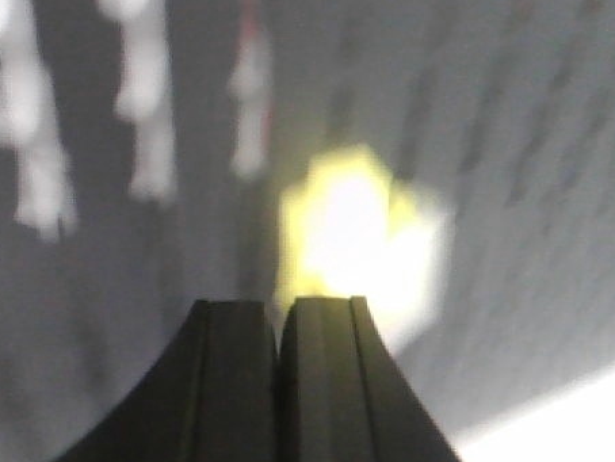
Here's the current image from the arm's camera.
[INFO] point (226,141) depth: 10.8 cm.
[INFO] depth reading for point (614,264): 21.6 cm.
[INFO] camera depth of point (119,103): 9.3 cm.
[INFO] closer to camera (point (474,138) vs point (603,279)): Point (474,138).
